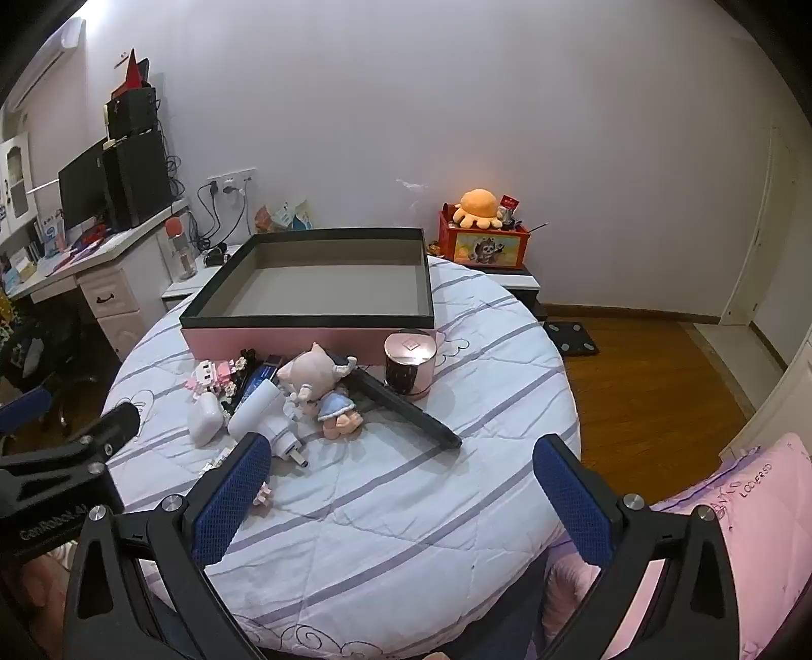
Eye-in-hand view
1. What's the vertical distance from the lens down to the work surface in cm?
about 22.4 cm
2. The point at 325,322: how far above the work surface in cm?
about 5.0 cm
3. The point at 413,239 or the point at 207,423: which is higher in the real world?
the point at 413,239
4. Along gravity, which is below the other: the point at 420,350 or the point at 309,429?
the point at 309,429
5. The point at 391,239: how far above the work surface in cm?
about 4.0 cm
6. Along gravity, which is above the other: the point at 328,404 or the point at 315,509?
the point at 328,404
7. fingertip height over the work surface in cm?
about 11.1 cm
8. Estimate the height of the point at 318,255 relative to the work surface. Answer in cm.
about 1.5 cm
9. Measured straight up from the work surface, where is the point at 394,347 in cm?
about 4.6 cm
